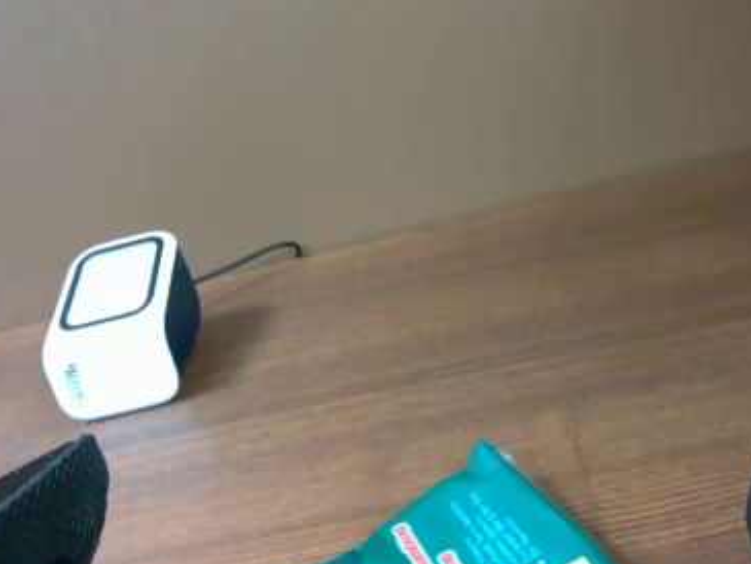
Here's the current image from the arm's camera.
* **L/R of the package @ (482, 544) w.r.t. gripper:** right
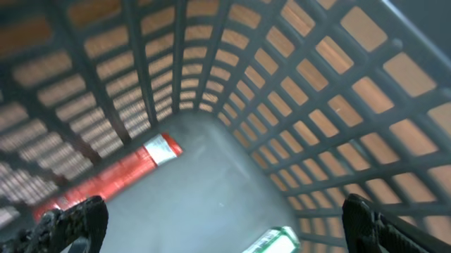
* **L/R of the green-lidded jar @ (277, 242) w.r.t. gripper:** right
